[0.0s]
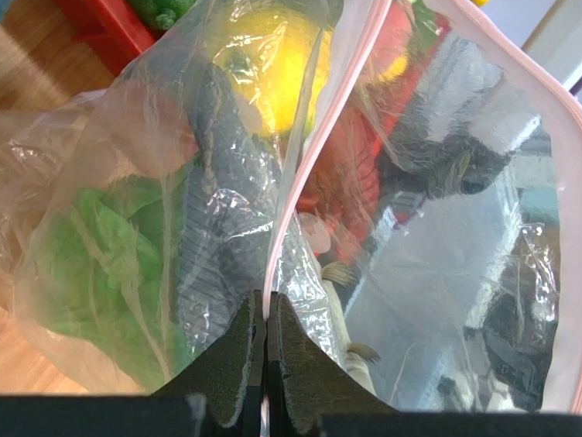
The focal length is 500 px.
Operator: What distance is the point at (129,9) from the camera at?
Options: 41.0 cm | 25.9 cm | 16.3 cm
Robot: 25.9 cm
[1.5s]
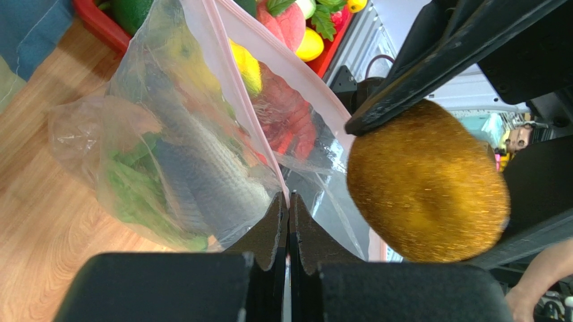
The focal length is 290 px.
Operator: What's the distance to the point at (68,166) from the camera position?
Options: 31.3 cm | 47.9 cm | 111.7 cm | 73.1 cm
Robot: 31.3 cm
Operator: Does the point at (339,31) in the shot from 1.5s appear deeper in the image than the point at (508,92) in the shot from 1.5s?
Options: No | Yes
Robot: Yes
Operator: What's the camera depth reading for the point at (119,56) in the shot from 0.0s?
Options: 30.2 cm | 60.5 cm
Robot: 30.2 cm
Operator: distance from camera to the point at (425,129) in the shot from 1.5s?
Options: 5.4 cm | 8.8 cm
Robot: 8.8 cm
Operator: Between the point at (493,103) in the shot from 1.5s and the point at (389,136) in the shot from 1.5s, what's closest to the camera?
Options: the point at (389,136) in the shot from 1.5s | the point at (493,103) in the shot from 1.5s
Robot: the point at (389,136) in the shot from 1.5s
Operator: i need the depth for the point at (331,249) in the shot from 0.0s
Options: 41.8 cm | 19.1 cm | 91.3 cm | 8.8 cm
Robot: 19.1 cm
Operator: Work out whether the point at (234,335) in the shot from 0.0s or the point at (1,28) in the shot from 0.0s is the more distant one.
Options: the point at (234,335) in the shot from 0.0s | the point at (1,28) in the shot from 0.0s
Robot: the point at (1,28) in the shot from 0.0s
